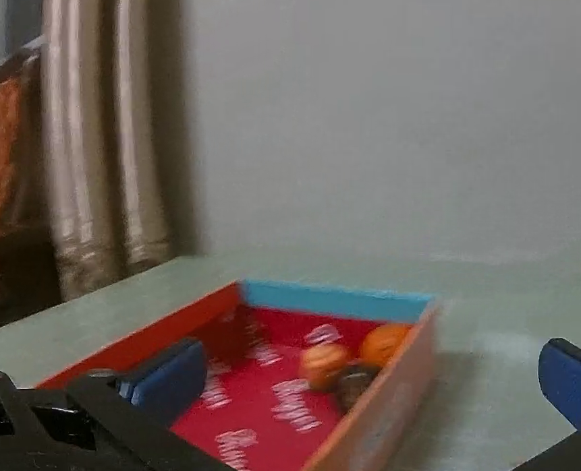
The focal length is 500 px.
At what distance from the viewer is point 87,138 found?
69.6cm

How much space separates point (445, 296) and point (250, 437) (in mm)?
282

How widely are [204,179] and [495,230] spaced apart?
435mm

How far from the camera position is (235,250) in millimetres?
750

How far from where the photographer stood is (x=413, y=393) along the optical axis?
29.0cm

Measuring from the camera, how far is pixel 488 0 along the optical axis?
471 mm

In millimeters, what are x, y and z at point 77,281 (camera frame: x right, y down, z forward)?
(-339, 74, 750)

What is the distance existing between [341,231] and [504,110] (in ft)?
0.828

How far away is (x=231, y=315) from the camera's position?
1.313 ft

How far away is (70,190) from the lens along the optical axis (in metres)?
0.725

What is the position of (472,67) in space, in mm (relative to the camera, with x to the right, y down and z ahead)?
(193, -182, 499)

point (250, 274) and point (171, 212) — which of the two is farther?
point (171, 212)

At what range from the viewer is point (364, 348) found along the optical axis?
334 mm

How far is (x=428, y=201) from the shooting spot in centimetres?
56.2

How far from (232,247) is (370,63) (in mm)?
339

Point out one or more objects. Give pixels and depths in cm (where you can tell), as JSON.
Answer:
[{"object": "box", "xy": [397, 395], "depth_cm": 26.1}, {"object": "dark fruit", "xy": [351, 386]}]

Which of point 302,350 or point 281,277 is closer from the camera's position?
point 302,350

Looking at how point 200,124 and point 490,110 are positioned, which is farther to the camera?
point 200,124
